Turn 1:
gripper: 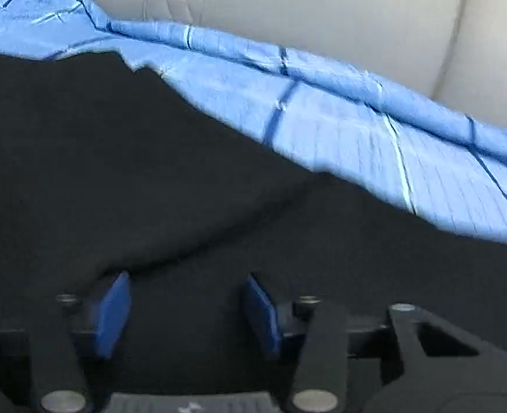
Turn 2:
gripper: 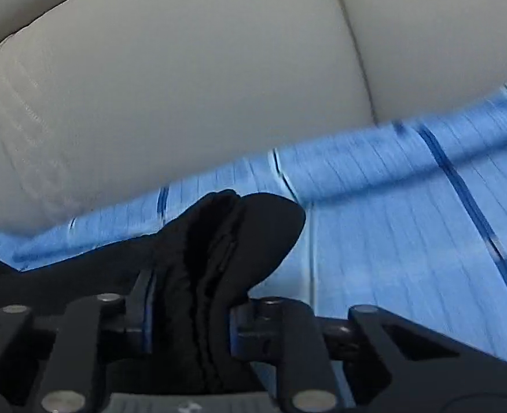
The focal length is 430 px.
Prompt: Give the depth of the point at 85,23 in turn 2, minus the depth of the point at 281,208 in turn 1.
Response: 0.191 metres

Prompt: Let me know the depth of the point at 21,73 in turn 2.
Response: roughly 0.404 metres

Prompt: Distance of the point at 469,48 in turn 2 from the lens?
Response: roughly 0.294 metres

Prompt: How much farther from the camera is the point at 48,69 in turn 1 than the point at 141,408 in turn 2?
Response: 0.205 metres

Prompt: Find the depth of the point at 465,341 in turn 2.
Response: roughly 0.168 metres

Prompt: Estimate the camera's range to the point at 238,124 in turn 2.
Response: roughly 0.369 metres

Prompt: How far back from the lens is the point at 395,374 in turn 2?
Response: roughly 0.067 metres

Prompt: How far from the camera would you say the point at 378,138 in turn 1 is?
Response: roughly 0.337 metres

